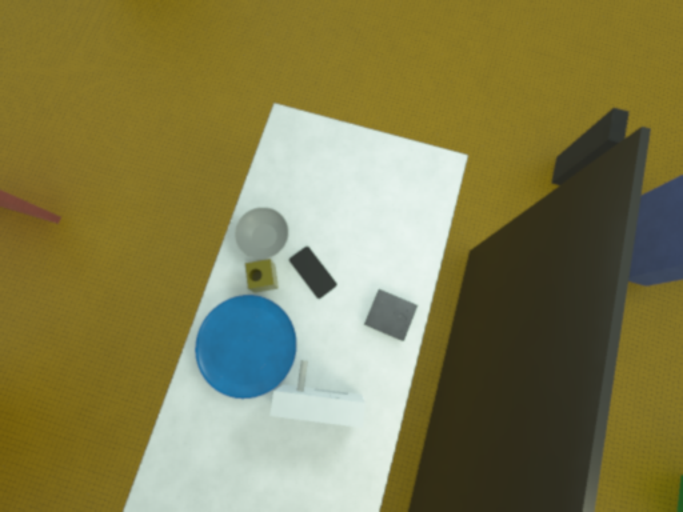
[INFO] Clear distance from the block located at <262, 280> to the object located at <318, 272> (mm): 38 mm
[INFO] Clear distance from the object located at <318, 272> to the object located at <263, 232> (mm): 36 mm
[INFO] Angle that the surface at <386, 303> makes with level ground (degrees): 0°
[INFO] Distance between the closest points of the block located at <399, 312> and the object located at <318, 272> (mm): 106 mm
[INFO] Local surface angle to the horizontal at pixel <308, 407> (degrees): 0°
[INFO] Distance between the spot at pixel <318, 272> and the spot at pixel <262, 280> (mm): 158 mm
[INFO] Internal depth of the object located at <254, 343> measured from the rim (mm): 17 mm
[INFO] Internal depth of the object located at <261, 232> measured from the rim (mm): 36 mm
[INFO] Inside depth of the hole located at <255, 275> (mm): 36 mm
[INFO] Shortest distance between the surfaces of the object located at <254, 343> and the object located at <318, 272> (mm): 88 mm
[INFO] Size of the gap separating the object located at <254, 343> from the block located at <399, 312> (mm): 178 mm
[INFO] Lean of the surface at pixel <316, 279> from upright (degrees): 90°
